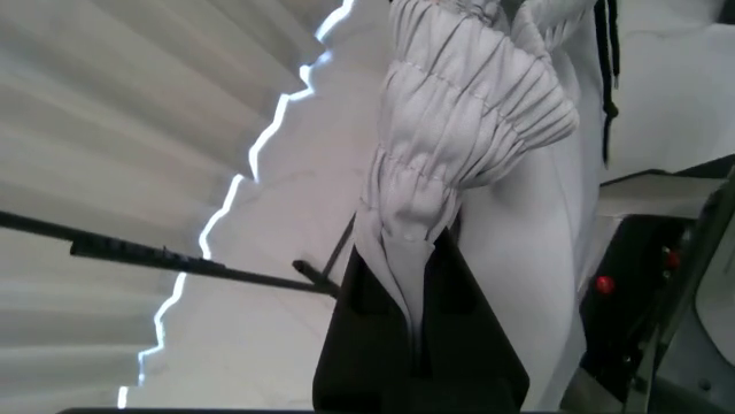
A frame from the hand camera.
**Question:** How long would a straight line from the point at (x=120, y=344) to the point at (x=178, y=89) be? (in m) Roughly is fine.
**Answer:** 0.95 m

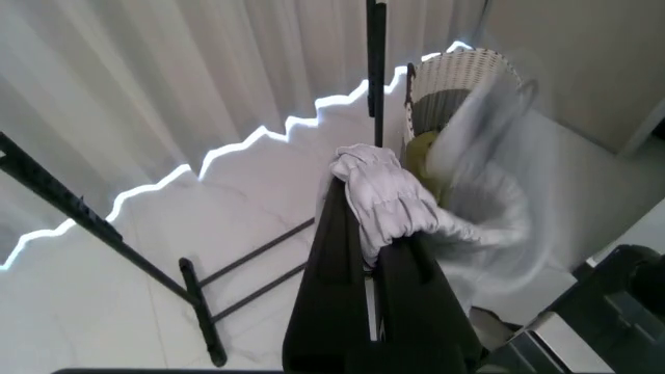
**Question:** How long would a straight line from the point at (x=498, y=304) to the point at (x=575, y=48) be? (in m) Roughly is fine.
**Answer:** 1.04 m

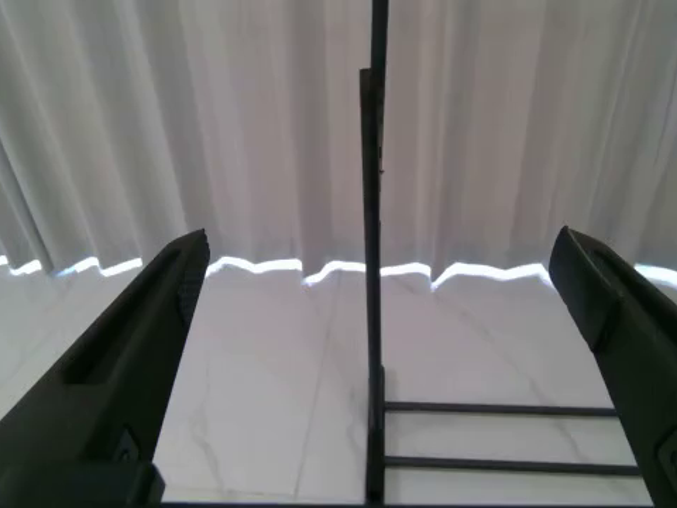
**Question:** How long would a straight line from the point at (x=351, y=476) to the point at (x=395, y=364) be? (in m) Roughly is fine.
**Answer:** 0.32 m

